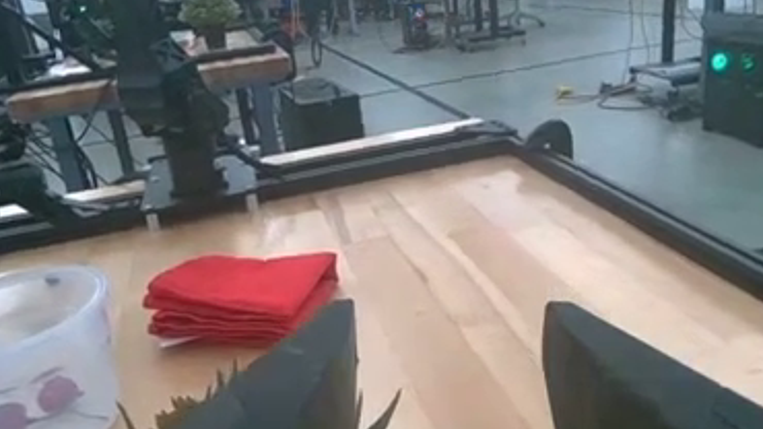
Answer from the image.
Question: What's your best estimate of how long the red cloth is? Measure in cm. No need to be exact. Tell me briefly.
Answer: The longest side of the red cloth is approximately 13 cm.

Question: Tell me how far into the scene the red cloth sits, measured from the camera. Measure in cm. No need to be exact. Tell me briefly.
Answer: The estimated depth of the red cloth from the camera is 48 cm.

